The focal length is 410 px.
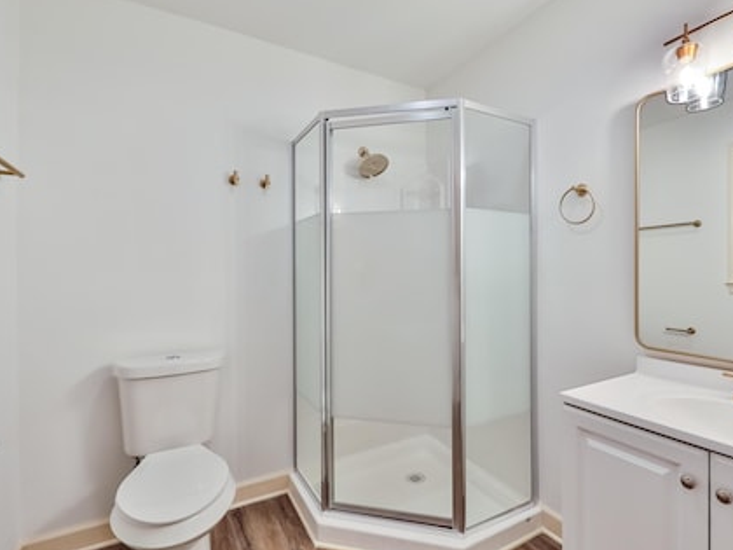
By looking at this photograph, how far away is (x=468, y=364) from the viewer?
178cm

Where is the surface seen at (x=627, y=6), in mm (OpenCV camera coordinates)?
(1040, -1063, 1477)

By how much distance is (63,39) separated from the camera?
1895mm

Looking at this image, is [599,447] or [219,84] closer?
[599,447]

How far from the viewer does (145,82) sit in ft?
6.68

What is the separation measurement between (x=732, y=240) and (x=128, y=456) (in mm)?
2573

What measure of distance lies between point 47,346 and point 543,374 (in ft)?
7.16

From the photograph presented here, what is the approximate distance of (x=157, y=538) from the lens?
4.56ft

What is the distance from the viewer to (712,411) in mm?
1131

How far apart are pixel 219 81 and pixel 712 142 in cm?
220

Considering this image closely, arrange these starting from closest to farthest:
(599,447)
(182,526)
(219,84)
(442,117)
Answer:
1. (599,447)
2. (182,526)
3. (442,117)
4. (219,84)

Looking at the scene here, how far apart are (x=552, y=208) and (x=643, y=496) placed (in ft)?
3.99

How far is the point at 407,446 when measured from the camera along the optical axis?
220 centimetres

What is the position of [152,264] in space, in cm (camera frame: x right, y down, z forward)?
(-98, -5, 205)

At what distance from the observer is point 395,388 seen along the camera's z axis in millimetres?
1924

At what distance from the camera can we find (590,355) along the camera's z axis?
165cm

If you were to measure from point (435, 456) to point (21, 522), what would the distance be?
1.75 metres

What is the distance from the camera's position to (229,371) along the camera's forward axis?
2224 millimetres

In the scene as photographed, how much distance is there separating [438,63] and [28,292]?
2.34 m

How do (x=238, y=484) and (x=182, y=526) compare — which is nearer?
(x=182, y=526)

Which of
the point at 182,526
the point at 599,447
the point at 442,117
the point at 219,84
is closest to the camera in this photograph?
the point at 599,447

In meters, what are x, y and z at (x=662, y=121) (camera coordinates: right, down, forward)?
(1.10, -0.57, 1.38)

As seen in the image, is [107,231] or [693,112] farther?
[107,231]
